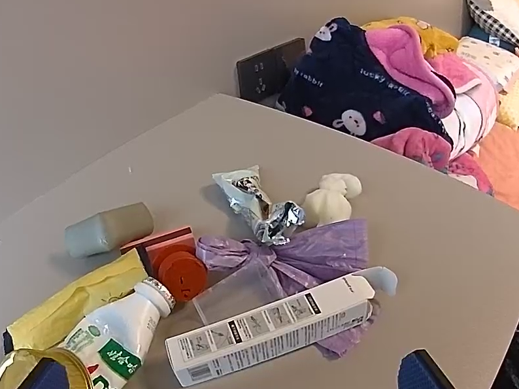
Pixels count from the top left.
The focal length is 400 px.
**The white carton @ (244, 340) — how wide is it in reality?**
Looks like 3.6 cm.

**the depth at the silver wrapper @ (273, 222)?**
Its depth is about 32.0 cm.

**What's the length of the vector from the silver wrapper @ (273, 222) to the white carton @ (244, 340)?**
The distance is about 10.6 cm.

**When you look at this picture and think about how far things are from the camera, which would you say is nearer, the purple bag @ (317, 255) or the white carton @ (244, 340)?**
Pretty sure it's the white carton.

